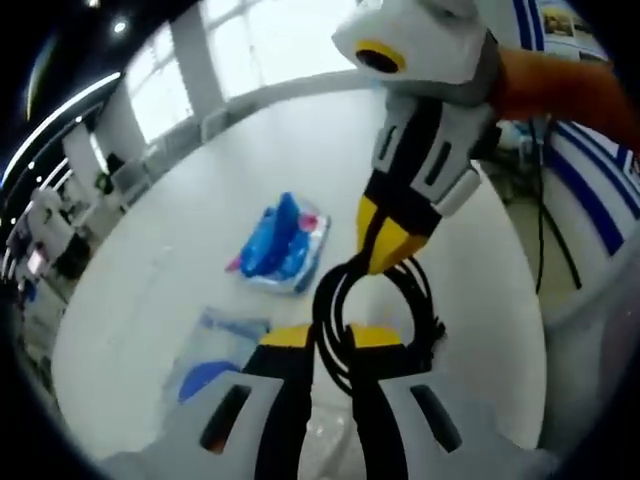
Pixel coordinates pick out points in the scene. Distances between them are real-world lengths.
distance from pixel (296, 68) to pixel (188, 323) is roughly 2.40 meters
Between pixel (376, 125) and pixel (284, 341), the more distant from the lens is pixel (376, 125).
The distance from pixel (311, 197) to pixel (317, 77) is 2.10 meters.
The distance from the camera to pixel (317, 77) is 1.75 meters.
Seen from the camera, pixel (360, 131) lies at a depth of 0.55 meters.
